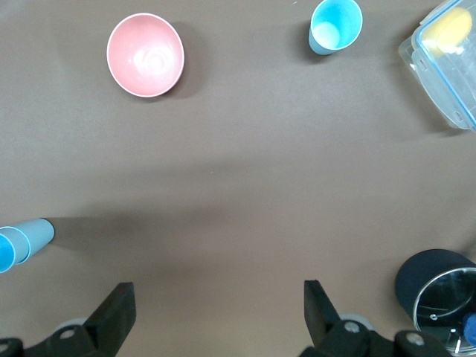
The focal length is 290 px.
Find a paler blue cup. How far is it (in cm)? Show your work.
Location: (22, 239)
Edge pixels: (20, 222), (28, 257)
Apparent size = √((28 - 20)² + (257 - 222)²) = 36 px
True size ≈ 6.9 cm
Distance = focal length × true size / apparent size = 290 × 6.9 / 36 = 55.6 cm
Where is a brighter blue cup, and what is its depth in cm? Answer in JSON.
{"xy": [336, 20], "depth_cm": 48.2}
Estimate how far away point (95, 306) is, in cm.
64.4
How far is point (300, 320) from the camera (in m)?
0.620
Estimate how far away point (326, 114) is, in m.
0.533
